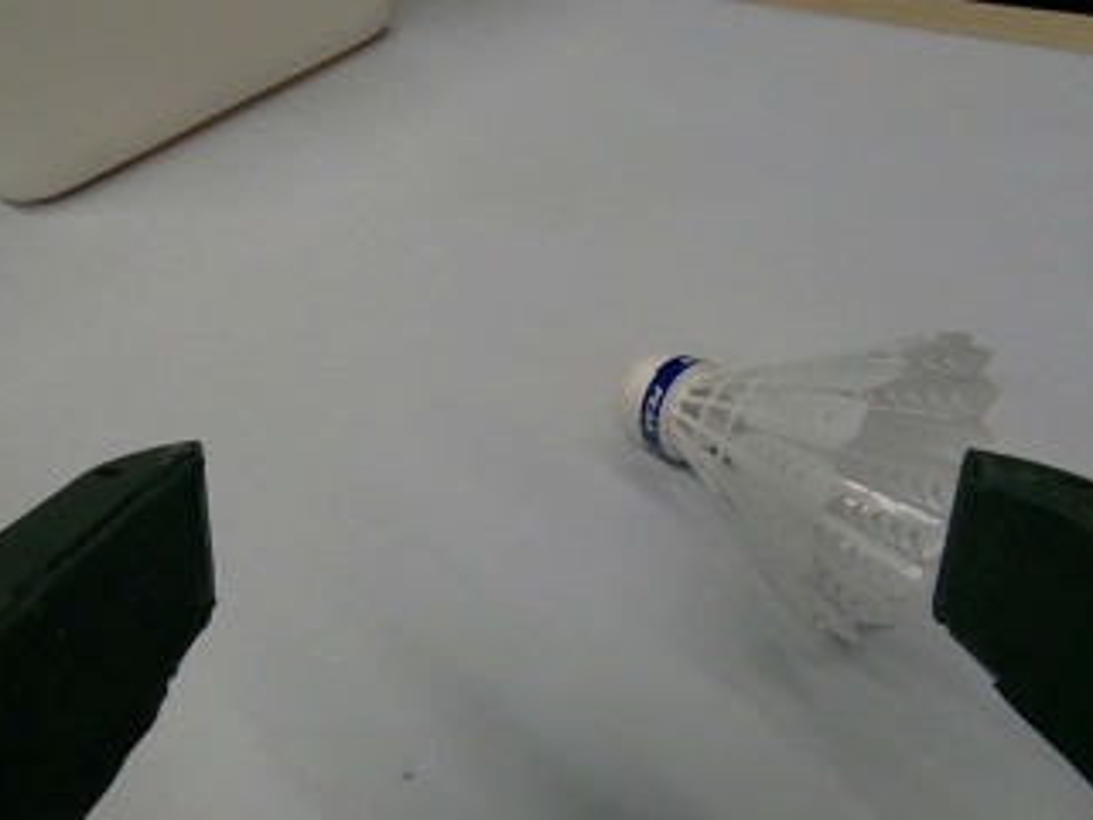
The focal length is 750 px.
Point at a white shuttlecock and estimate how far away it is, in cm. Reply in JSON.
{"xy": [821, 439], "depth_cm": 13.1}
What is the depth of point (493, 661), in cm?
16.3
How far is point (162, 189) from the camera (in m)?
0.341
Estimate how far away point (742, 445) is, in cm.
15.0
